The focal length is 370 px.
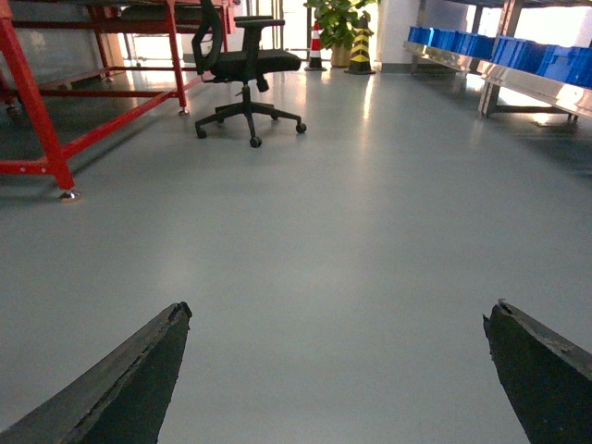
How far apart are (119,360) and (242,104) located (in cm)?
223.6

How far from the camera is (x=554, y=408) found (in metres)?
0.076

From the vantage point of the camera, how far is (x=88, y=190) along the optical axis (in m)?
1.540

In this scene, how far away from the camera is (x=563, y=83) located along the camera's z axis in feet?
5.294

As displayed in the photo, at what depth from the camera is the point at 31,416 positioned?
65 mm

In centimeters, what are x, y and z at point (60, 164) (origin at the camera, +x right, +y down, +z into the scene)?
(-90.9, -25.1, 139.6)

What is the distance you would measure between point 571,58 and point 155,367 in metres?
2.103

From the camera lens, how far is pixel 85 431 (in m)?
0.064

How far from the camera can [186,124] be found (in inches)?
94.57

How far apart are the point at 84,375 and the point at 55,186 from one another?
5.946ft

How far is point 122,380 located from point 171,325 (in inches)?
0.77

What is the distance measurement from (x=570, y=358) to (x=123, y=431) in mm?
91

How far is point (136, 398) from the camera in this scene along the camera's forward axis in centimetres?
7.7

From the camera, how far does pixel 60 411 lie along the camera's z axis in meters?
0.065

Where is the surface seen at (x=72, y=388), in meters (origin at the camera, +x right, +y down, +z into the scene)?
(-0.044, 0.030, 0.071)

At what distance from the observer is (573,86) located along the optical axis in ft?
5.107

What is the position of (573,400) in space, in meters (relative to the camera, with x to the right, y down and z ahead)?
(0.052, 0.033, 0.070)

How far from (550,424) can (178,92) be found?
2797mm

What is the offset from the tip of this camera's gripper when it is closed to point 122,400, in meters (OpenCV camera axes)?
(-0.044, 0.011, -0.028)
